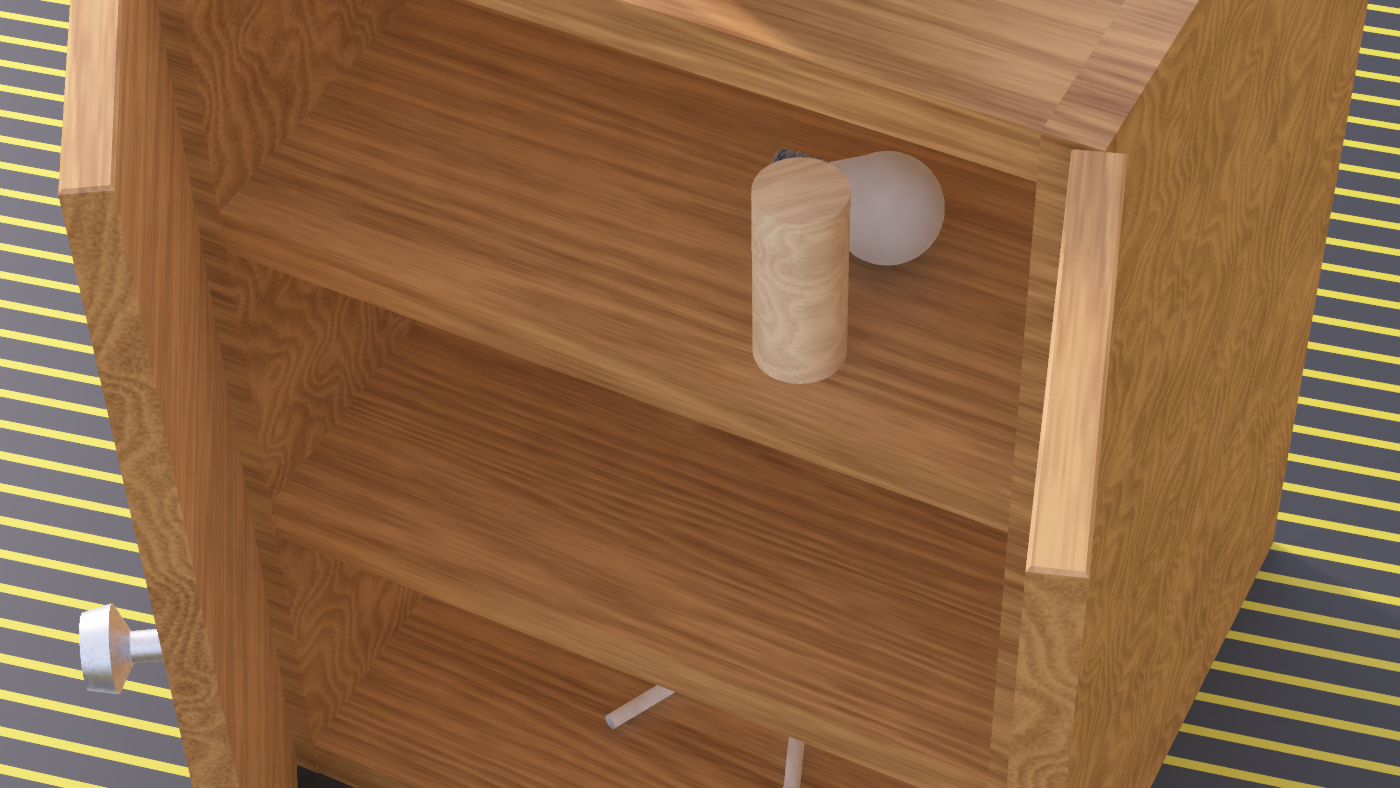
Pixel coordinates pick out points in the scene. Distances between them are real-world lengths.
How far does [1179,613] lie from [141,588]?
41.8 cm

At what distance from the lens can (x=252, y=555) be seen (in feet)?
3.49

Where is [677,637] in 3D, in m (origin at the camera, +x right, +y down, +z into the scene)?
(-0.007, 0.080, 1.021)

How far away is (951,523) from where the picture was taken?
1053 millimetres

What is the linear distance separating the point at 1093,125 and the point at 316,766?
50.5 cm

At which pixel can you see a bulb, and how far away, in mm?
(888, 205), 920 mm

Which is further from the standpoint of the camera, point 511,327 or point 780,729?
point 780,729

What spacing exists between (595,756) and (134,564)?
22.0 centimetres

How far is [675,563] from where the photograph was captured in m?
1.04

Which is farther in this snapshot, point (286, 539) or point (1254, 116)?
point (286, 539)

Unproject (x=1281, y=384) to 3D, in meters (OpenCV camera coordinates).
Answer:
(0.213, -0.003, 1.138)

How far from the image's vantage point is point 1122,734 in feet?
3.52

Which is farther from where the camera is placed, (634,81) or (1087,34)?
(634,81)

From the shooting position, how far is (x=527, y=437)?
108.4cm

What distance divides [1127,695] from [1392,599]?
0.21 m

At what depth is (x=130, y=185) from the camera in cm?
80.7

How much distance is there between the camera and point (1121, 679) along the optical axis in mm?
1035

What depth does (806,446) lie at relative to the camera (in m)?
0.91
